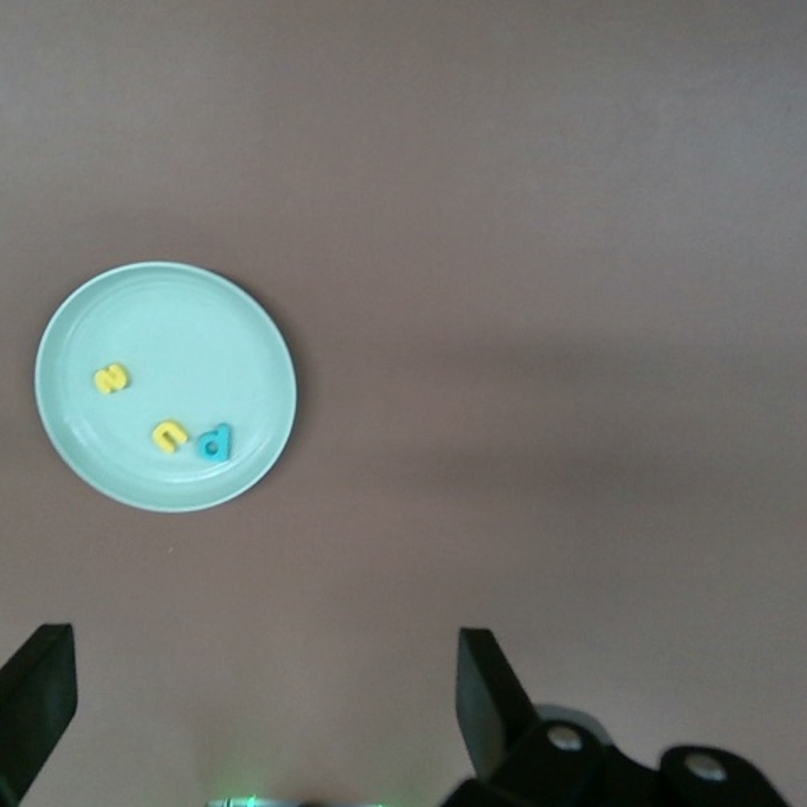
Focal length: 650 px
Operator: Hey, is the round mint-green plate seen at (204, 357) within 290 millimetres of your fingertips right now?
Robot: no
